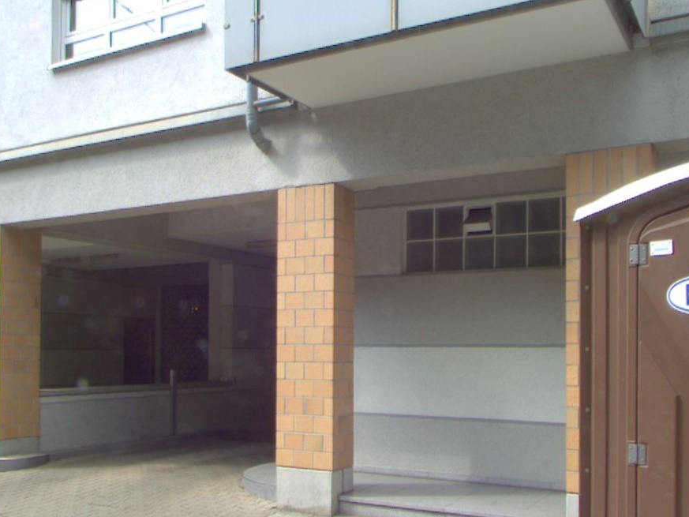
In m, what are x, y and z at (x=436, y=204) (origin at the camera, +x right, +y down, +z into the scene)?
(0.91, -0.50, 7.79)

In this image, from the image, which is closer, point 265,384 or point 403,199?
point 403,199

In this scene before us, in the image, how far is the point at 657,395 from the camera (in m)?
3.13

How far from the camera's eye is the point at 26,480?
26.8 ft

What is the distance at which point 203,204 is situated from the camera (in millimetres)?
7802

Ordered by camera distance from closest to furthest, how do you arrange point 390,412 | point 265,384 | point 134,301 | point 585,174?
point 585,174 < point 390,412 < point 265,384 < point 134,301

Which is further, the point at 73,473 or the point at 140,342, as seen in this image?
the point at 140,342

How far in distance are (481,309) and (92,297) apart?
1083cm

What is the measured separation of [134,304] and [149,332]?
94cm

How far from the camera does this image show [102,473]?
8.22m

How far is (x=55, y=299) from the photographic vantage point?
15225mm

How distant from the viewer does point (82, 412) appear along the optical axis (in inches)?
390

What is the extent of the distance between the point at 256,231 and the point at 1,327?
3637mm

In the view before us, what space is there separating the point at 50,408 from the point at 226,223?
3.42m

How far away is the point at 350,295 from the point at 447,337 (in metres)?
1.19

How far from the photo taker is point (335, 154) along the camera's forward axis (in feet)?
22.6

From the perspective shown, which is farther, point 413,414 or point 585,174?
point 413,414

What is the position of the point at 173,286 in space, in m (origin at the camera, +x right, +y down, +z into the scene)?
(-3.62, 0.57, 16.23)

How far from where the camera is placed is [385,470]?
7.72m

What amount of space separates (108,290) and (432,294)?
10.5 metres

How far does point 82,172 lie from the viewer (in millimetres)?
8409

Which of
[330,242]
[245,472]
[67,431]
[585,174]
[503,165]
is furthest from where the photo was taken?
[67,431]

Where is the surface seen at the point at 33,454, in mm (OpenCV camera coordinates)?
(-3722, 2239, 8984)
